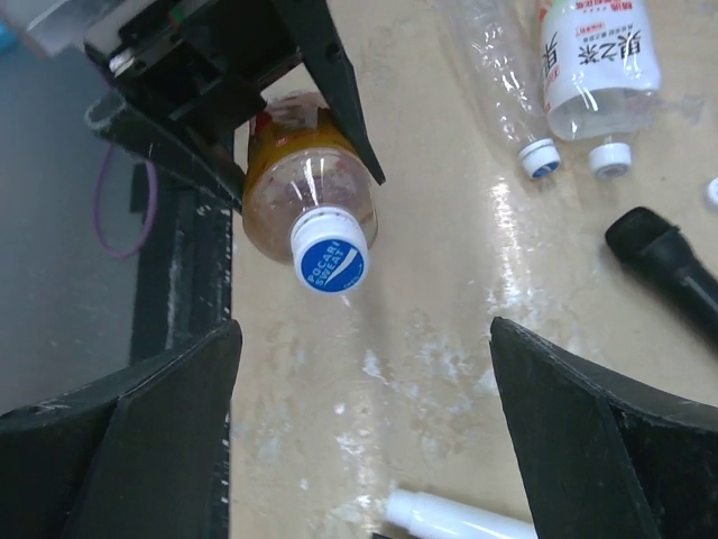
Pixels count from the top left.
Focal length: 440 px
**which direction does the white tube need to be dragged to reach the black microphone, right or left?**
right

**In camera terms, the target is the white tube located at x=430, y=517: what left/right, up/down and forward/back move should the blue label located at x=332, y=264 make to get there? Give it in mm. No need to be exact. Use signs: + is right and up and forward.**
(60, -182, 152)

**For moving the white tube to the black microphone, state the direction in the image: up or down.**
up

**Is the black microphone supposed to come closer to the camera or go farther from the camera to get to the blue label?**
closer

